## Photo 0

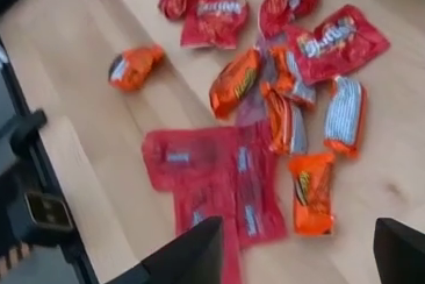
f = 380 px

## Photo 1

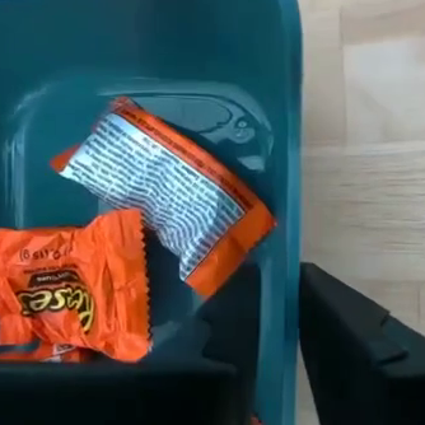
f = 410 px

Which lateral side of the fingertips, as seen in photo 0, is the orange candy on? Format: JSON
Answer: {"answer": "right"}
